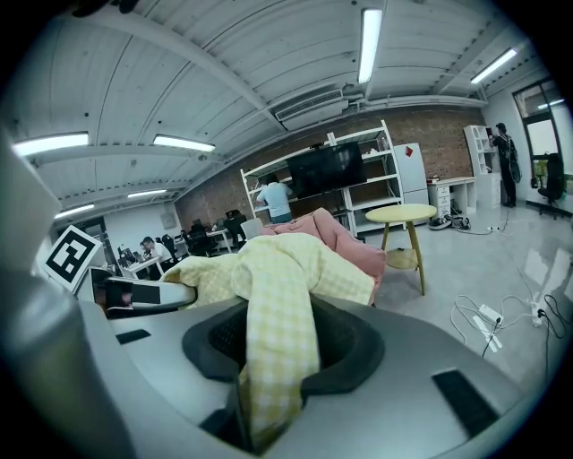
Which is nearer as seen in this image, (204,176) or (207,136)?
(207,136)

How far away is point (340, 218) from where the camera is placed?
2.34m

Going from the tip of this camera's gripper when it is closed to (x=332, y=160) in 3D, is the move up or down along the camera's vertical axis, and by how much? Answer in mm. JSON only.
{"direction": "up", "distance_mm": 1159}

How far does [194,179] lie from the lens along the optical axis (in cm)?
431.4

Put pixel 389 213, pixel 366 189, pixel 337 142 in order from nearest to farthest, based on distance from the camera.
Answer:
1. pixel 389 213
2. pixel 337 142
3. pixel 366 189

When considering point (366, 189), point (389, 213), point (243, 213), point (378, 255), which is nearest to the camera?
point (378, 255)

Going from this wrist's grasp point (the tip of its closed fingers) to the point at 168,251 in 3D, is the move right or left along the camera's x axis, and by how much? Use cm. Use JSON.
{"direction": "left", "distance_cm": 259.2}

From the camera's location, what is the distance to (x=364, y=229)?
2.31m

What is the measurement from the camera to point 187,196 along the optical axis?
4691mm

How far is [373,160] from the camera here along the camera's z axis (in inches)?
92.24

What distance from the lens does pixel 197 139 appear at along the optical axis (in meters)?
2.31

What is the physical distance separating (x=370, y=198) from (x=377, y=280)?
254.1 cm

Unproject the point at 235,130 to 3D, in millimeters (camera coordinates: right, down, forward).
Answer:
(-1145, -2183, 2553)

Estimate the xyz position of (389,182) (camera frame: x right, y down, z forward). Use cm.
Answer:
(216.4, -94.7, 234.6)

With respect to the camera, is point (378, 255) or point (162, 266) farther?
point (162, 266)

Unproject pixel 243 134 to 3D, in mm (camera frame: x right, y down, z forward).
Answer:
(-1026, -2263, 2850)

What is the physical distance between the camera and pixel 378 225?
7.391 ft

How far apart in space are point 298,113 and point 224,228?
341.9 cm

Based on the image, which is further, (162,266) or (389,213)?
(162,266)

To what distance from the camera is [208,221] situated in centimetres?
452.6

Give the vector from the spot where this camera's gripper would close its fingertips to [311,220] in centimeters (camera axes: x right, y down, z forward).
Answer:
(22.8, -11.3, 107.4)

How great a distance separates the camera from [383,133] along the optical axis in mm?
1917

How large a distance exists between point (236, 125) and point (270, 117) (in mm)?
674

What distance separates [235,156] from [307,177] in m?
2.48

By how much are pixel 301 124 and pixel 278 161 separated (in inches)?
39.91

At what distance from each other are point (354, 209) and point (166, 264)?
3875 mm

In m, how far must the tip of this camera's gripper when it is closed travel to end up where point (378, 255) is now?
0.81
